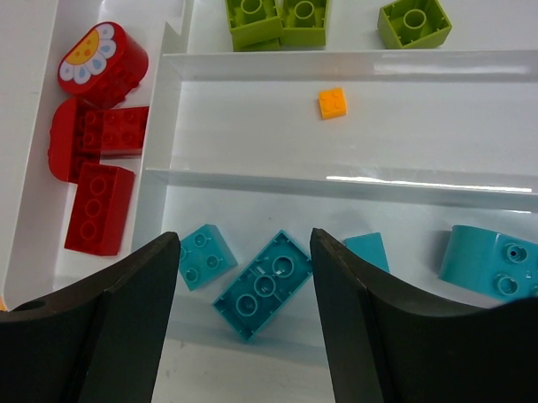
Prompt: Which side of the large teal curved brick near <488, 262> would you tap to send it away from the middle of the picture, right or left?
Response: left

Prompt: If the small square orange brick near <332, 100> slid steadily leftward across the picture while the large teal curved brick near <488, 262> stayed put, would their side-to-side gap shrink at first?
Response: no

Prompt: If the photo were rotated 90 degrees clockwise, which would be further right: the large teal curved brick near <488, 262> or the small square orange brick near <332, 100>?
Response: the small square orange brick

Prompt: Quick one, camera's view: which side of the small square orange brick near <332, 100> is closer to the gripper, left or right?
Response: left

